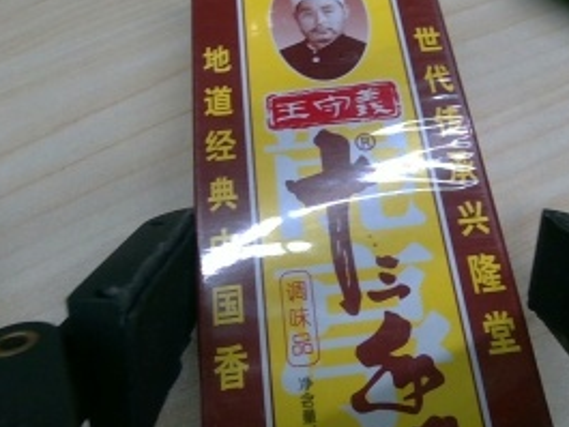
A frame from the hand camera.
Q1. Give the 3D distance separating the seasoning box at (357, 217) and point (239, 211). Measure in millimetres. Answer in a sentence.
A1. I'd say 23 millimeters.

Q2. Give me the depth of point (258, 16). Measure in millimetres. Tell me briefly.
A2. Approximately 107 millimeters.

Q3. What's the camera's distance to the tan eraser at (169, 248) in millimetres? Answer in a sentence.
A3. There isn't a tan eraser in this view.

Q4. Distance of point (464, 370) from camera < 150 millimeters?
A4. Yes.

